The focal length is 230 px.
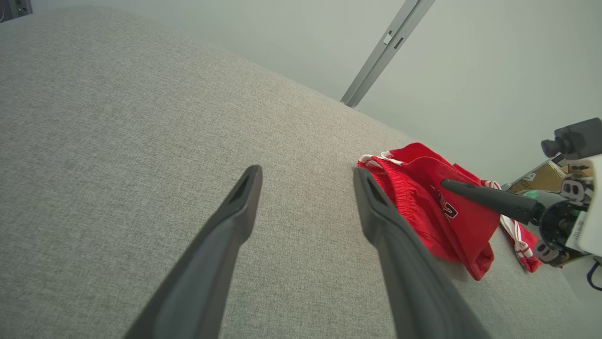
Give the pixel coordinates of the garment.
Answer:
(419, 197)

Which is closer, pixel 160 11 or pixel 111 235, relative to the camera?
pixel 111 235

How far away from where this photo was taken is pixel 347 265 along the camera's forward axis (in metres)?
0.22

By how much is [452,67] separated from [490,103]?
205 mm

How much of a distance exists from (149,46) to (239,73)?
0.399 feet

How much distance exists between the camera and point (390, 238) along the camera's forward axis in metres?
0.07

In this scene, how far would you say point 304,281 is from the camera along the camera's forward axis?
0.19 metres

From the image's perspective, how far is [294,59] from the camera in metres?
0.68

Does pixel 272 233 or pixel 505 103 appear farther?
pixel 505 103

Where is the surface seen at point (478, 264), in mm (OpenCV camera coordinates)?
(212, 121, 263)

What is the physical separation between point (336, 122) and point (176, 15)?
1.672 feet

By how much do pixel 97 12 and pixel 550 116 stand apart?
4.043 ft

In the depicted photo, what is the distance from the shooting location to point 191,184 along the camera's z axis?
0.657 feet

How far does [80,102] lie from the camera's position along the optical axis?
202 mm

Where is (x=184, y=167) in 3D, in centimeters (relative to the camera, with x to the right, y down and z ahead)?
(-10.4, 0.5, 20.7)

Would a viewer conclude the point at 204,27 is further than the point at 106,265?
Yes

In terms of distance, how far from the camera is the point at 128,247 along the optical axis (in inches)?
6.09

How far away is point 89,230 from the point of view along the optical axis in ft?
0.49
